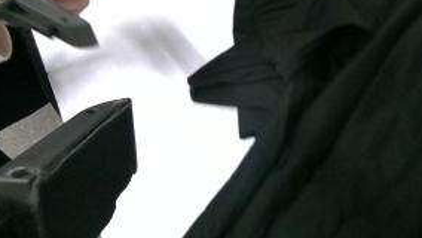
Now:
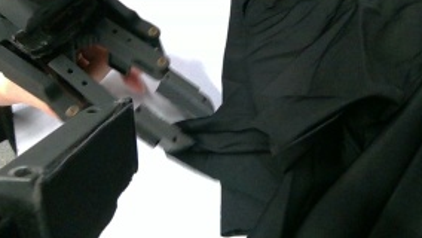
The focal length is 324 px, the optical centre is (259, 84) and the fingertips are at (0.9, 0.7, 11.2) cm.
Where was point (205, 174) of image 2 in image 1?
[223, 105]
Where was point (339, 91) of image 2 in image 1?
[324, 23]
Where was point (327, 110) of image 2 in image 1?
[317, 35]
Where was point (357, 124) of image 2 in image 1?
[339, 51]
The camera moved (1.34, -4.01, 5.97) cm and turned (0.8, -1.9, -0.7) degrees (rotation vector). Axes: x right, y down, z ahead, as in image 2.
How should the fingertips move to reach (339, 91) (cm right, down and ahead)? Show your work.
Match in image 1: (324, 23)
Lens distortion: small
With the camera's turn undone = (324, 23) rotated by (-0.8, 1.9, 0.7) degrees = (336, 28)
Shift in y = 28 - 91 = -63 px
Pixels from centre = 28 - 84 = -56 px
Depth = (focal length * move down - pixels from centre * move ahead) / shift = (324 * (-4.01) - (-56) * 5.97) / (-63) = (-1299.24 - (-334.32)) / (-63) = -964.92 / (-63) = 15.3 cm
Right of the camera = (x - centre x) * depth / focal length = (339 - 259) * 15.3 / 324 = 3.8 cm
Down from the camera = (y - centre y) * depth / focal length = (91 - 84) * 15.3 / 324 = 0.3 cm
Offset = (right, down, depth) - fingertips = (3.8, 0.3, 15.3) - (0.9, 0.7, 11.2) = (2.9, -0.4, 4.1) cm
Between the fingers? no
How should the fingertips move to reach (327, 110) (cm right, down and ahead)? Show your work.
Match in image 1: (317, 35)
Lens distortion: small
With the camera's turn undone = (317, 35) rotated by (-0.8, 1.9, 0.7) degrees = (329, 40)
Shift in y = 40 - 110 = -70 px
Pixels from centre = 40 - 84 = -44 px
Depth = (focal length * move down - pixels from centre * move ahead) / shift = (324 * (-4.01) - (-44) * 5.97) / (-70) = (-1299.24 - (-262.68)) / (-70) = -1036.56 / (-70) = 14.8 cm
Right of the camera = (x - centre x) * depth / focal length = (327 - 259) * 14.8 / 324 = 3.1 cm
Down from the camera = (y - centre y) * depth / focal length = (110 - 84) * 14.8 / 324 = 1.2 cm
Offset = (right, down, depth) - fingertips = (3.1, 1.2, 14.8) - (0.9, 0.7, 11.2) = (2.2, 0.5, 3.6) cm
Between the fingers? no
